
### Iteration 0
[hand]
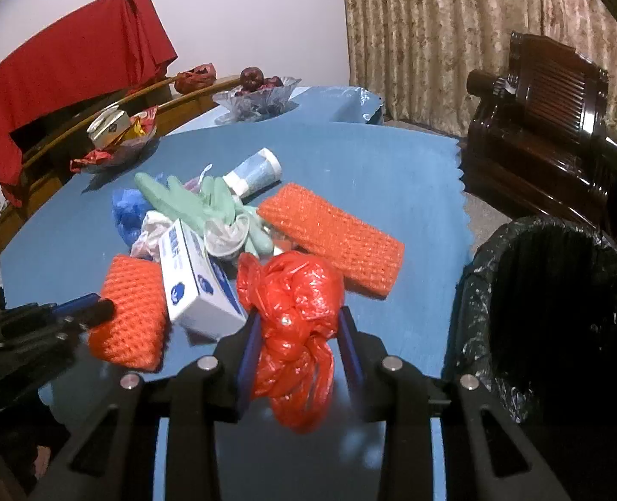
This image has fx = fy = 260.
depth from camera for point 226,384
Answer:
68 millimetres

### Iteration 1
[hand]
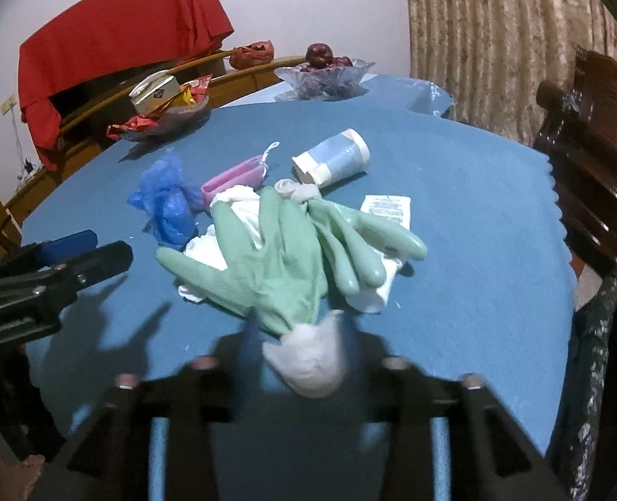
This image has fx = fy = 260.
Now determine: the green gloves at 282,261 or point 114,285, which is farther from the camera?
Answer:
point 114,285
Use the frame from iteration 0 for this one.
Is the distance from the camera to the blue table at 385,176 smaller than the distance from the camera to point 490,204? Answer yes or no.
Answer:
yes

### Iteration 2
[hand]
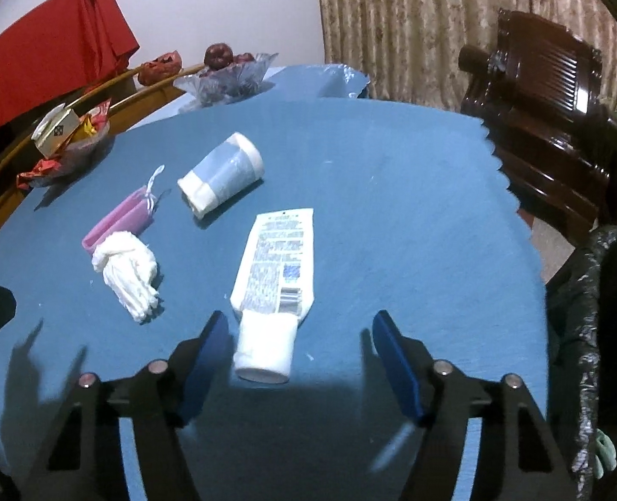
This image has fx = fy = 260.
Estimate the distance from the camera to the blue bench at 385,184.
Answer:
225 millimetres
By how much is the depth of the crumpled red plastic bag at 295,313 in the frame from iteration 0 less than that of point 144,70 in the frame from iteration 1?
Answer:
811 millimetres
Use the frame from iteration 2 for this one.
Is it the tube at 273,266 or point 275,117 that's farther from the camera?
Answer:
point 275,117

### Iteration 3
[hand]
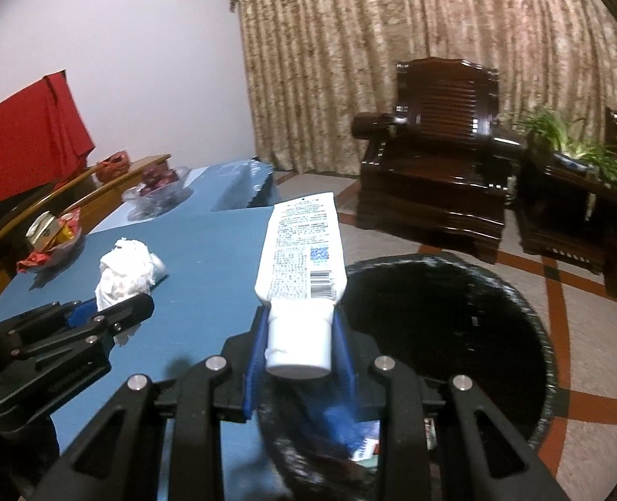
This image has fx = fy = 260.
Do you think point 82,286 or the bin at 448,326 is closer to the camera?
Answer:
the bin at 448,326
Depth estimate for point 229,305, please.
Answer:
375 millimetres
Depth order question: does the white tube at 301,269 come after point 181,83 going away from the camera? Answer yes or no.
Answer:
no
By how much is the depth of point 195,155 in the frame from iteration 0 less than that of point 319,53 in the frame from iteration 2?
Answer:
1417 millimetres
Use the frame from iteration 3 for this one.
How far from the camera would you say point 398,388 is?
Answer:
65 millimetres
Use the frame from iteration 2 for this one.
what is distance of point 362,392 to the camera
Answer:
115 millimetres
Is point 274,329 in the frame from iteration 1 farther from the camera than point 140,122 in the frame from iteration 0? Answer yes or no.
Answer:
no
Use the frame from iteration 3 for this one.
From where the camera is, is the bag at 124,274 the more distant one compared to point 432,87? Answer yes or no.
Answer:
no
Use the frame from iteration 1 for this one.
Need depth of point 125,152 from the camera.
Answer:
599 millimetres
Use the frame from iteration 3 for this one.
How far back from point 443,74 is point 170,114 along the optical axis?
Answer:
472 millimetres
